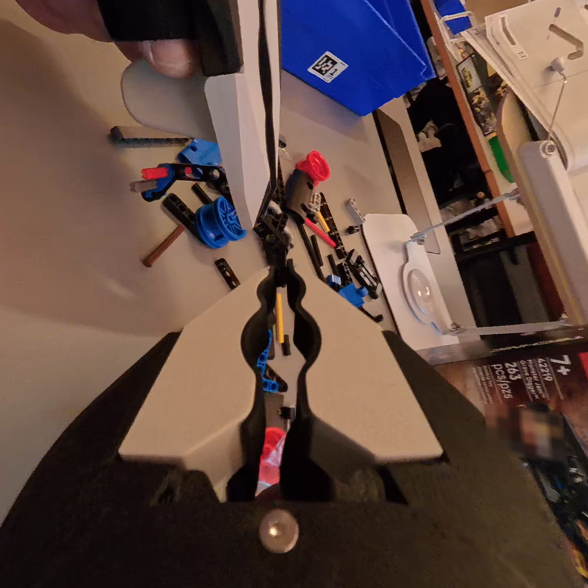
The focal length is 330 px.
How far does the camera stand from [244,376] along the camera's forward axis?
0.079 metres

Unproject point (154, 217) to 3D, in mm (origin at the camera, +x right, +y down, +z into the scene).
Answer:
(-88, -48, 208)

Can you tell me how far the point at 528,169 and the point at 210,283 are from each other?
0.999ft

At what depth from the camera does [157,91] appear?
0.134 m

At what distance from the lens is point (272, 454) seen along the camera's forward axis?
0.660ft

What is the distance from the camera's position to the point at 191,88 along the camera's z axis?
0.434 ft

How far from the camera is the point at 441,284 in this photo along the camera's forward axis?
53.6 centimetres

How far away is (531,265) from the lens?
4.174 feet

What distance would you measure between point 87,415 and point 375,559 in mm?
60

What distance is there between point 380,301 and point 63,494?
0.358m

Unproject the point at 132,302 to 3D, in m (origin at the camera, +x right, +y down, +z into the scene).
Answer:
(-0.090, 0.005, 0.182)

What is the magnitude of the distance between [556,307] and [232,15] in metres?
1.462

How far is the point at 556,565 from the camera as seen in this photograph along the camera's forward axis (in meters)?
0.050

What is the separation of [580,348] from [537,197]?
0.510ft

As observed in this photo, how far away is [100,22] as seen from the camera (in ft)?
0.448

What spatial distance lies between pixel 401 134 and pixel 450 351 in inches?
17.85

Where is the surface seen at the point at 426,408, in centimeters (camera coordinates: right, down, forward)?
(2.9, 2.5, 7.4)

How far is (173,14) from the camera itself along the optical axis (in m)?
0.109
